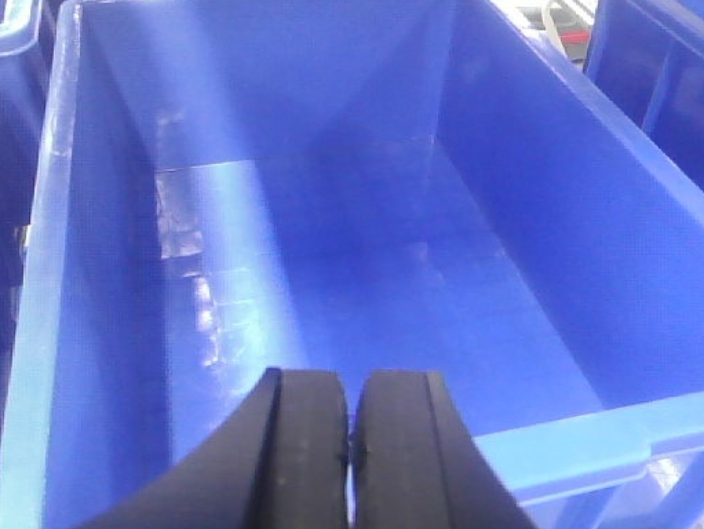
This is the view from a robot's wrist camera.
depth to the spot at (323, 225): 600mm
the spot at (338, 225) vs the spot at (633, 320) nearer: the spot at (633, 320)
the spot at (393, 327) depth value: 515mm
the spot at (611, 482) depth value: 261mm
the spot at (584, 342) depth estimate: 475mm
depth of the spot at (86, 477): 296mm
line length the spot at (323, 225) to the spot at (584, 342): 241mm
